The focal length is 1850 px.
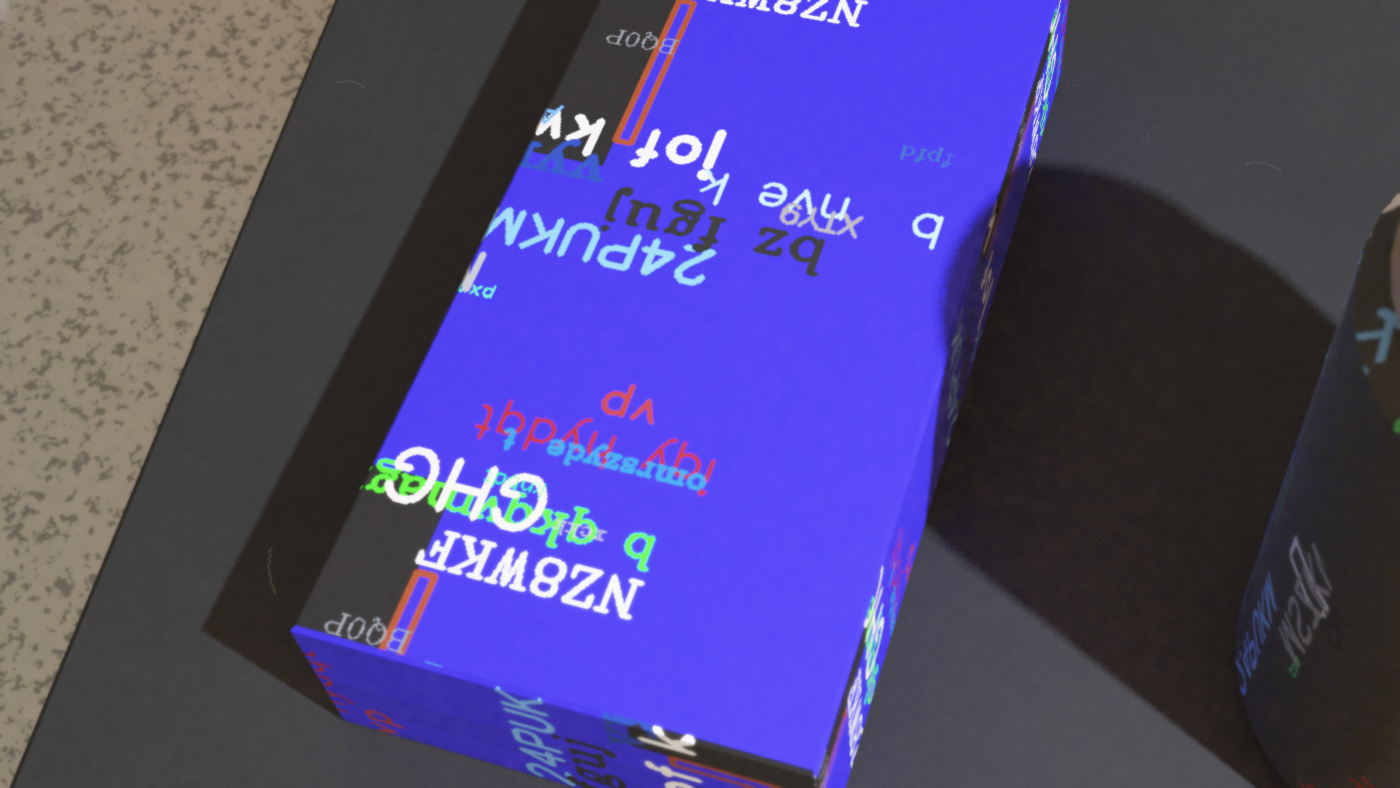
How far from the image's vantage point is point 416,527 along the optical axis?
304 mm

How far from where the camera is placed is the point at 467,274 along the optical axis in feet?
1.090

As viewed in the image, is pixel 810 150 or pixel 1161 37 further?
pixel 1161 37

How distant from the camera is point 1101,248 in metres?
0.369

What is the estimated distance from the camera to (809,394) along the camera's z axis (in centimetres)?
31.2

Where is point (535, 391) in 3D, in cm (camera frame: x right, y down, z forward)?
(-2.8, 0.0, 31.7)

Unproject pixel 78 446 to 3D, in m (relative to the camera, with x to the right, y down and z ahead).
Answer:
(-0.428, 0.036, 1.276)

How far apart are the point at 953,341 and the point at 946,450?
33 millimetres

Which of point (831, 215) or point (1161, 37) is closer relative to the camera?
point (831, 215)

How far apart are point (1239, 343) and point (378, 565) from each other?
0.168 metres

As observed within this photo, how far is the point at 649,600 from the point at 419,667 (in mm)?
38

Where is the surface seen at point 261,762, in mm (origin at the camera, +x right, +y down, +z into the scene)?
(-76, 64, 323)

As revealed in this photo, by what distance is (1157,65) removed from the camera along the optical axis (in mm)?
395

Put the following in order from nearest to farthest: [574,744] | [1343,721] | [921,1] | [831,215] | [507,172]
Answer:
[1343,721]
[574,744]
[831,215]
[921,1]
[507,172]

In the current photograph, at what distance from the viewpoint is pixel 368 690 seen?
308 mm

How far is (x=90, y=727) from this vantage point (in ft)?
1.083

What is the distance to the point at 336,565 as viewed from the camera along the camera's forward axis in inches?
11.86

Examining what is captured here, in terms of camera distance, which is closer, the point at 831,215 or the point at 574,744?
the point at 574,744

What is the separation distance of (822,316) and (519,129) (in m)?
0.109

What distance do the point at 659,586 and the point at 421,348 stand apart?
0.324 feet

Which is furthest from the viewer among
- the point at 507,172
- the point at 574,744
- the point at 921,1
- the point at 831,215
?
the point at 507,172

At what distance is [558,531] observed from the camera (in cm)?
30.1

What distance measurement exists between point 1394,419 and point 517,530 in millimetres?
139
